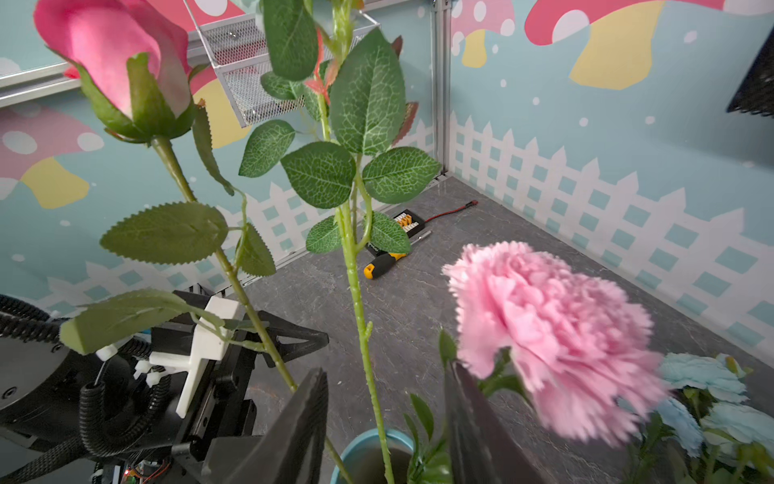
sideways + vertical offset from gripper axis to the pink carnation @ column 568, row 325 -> The move is 0.055 metres right and 0.029 metres up.
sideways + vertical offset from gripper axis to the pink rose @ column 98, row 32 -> The move is 0.114 metres left and 0.107 metres up.
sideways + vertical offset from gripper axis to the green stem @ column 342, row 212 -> The move is 0.022 metres left and 0.032 metres up.
